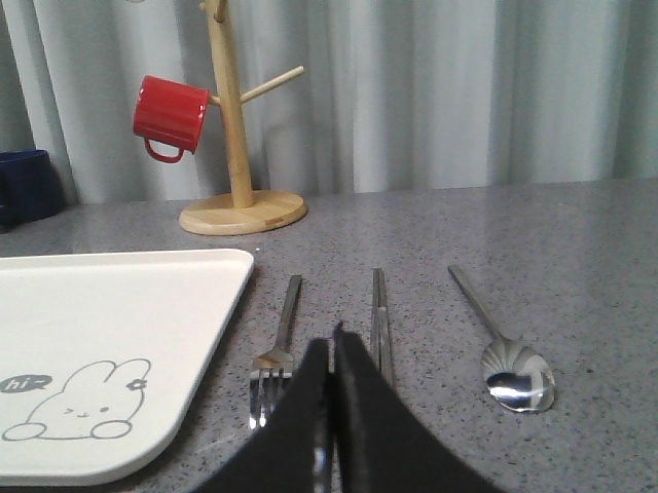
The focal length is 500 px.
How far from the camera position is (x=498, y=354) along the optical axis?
0.995 feet

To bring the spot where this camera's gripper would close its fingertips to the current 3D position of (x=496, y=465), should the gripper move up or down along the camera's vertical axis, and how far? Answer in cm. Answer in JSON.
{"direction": "down", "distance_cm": 7.1}

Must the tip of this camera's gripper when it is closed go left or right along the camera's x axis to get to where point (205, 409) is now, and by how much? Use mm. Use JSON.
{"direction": "left", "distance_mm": 68}

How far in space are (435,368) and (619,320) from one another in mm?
136

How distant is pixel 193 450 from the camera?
9.72 inches

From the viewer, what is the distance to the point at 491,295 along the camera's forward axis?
379 mm

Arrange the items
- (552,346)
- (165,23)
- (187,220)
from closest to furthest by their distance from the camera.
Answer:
(552,346) → (187,220) → (165,23)

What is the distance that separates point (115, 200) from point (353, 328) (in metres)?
0.489

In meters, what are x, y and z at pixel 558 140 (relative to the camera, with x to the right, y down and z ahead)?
(0.296, -0.120, 0.649)

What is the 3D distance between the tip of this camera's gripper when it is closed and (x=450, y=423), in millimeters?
162

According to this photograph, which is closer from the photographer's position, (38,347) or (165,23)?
(38,347)

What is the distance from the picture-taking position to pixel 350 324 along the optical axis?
35.1cm

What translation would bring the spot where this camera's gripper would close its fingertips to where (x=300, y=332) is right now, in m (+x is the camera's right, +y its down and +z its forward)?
(-0.020, 0.035, 0.228)

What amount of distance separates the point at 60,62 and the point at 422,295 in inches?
21.93

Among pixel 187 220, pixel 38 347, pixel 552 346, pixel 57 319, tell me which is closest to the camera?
pixel 552 346

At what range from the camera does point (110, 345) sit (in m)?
0.341

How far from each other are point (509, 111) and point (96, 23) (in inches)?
21.03

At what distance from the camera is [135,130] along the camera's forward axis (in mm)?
537

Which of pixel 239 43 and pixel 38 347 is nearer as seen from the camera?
pixel 38 347

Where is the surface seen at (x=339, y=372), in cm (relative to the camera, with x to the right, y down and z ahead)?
(0.3, 2.6, 9.4)

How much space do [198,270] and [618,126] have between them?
21.43 inches

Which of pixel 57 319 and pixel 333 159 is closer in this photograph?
pixel 57 319

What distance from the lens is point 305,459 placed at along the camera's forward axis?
68 mm

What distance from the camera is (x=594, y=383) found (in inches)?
10.90

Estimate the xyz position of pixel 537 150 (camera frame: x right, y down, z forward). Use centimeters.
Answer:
(27.3, -10.9, 65.8)

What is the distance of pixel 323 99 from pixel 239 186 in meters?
0.167

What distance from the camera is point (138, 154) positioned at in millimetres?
706
